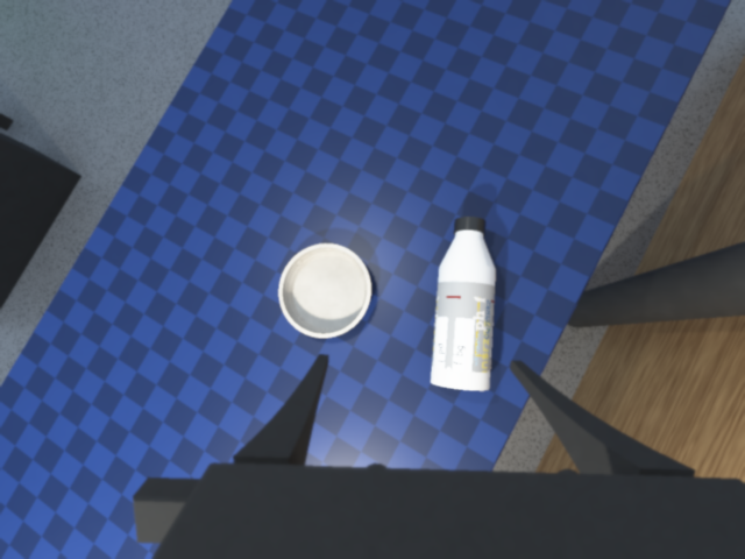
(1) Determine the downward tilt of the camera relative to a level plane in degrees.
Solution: 78
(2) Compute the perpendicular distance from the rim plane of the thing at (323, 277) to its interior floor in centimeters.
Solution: 1.8
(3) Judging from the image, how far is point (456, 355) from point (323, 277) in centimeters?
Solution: 16.4
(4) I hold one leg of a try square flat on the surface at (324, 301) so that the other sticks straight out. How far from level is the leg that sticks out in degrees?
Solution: 90
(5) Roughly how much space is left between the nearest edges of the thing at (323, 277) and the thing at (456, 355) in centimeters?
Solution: 6.5
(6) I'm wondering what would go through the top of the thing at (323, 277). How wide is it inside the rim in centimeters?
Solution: 8.9
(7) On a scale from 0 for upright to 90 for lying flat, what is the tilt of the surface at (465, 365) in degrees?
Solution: 87
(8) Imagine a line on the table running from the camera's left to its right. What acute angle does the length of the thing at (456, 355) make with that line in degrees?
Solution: 84
